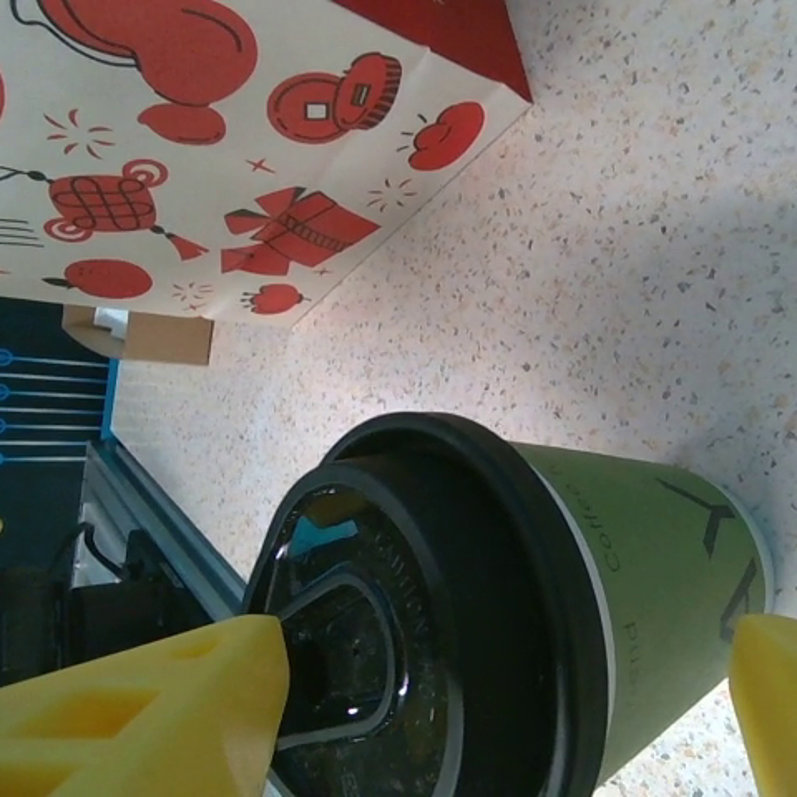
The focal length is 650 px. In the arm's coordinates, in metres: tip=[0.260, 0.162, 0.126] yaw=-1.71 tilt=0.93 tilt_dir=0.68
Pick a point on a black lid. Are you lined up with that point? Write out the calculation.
Black lid: pixel (422, 576)
Going straight down, the gripper lands at: (529, 640)
Error right in the picture ≈ -0.012 m
Error up in the picture ≈ 0.009 m
Picture right, in the arm's axes = (cos(yaw), sin(yaw)) = (cos(-1.71), sin(-1.71)) = (-0.139, -0.990)
Picture up, in the arm's axes = (-sin(yaw), cos(yaw)) = (0.990, -0.139)
Move = error right × picture right + error up × picture up = -0.012 × (-0.139, -0.990) + 0.009 × (0.990, -0.139) = (0.011, 0.011) m
Goal = tip + move = (0.260, 0.162) + (0.011, 0.011) = (0.271, 0.173) m
Distance to move = √(0.011² + 0.011²) = 0.016 m
Lined up (within 0.02 m)? 0.016 < 0.02, so yes
